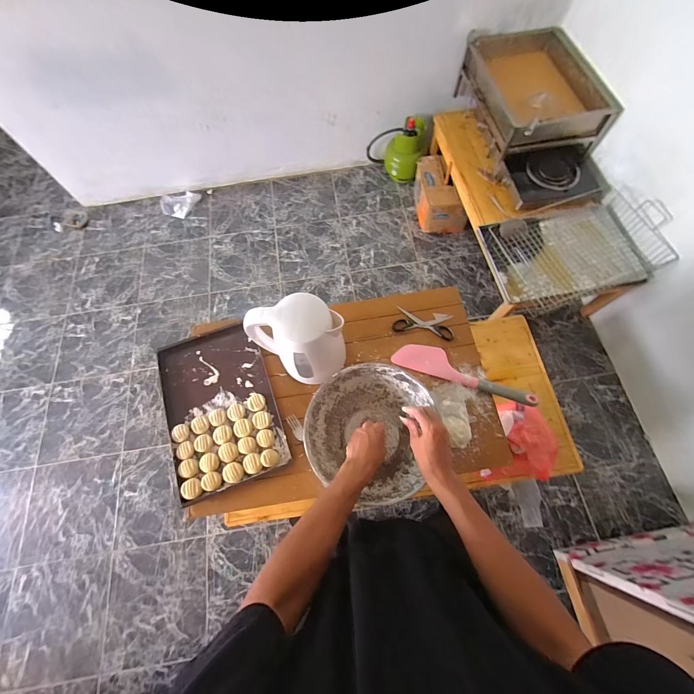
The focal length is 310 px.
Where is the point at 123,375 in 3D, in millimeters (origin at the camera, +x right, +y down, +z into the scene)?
(-1110, 143, 1542)

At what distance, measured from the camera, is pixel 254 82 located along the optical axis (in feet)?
4.90

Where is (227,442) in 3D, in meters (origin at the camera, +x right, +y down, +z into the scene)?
(-0.262, 0.210, 0.684)

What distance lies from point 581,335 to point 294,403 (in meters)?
1.52

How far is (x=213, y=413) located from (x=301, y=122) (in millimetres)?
1629

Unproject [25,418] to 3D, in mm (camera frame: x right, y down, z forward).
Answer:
(-1512, 338, 1464)

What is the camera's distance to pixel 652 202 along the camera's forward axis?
116.5 centimetres

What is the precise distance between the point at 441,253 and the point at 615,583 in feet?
4.91

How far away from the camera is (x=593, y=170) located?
1356 mm

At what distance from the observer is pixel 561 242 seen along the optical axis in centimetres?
132.0

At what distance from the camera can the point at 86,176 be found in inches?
70.63

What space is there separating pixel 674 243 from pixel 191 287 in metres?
2.16

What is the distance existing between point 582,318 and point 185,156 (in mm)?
2312

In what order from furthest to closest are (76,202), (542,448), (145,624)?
(76,202), (145,624), (542,448)

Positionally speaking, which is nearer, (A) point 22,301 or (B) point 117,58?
(B) point 117,58

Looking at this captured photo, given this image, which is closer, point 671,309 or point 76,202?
point 671,309

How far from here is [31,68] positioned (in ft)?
4.43

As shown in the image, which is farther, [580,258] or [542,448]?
[580,258]

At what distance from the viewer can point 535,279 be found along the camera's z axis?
1.27 m

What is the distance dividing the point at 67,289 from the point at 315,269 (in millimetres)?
1398

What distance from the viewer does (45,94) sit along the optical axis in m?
1.44

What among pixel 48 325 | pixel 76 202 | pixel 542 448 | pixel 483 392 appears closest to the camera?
pixel 483 392

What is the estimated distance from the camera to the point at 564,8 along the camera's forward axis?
4.362 feet
